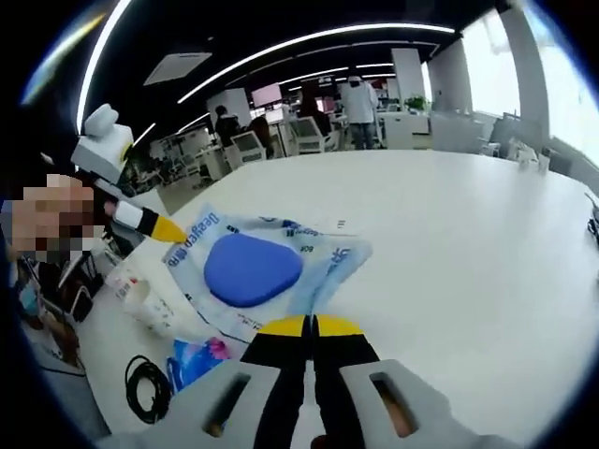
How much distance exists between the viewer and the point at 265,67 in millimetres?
3891

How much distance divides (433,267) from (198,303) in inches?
11.95

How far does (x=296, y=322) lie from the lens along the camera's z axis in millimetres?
96

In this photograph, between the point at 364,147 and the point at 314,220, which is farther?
the point at 364,147

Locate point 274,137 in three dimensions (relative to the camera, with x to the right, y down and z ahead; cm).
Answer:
(-58.8, -157.2, 312.9)

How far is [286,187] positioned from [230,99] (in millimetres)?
5750

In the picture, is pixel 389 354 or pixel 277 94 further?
pixel 277 94

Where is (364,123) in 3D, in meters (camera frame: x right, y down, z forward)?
(0.704, -1.324, 2.173)

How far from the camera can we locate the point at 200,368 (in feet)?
0.535

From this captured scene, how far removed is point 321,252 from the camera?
0.162m

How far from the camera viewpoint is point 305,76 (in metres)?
4.182

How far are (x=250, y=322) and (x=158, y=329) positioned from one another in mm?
221

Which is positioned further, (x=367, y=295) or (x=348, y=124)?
(x=348, y=124)

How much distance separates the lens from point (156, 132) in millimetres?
4102

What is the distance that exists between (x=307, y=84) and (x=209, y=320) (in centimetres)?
337.6

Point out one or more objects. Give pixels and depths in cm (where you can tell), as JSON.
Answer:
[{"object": "pale wrapped packet", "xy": [148, 297], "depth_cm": 19.8}, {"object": "blue packet", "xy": [192, 360], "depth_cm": 16.7}, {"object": "coiled black cable", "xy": [148, 388]}]

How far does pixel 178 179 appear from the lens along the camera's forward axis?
15.222ft

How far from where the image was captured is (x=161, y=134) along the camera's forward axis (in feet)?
13.924
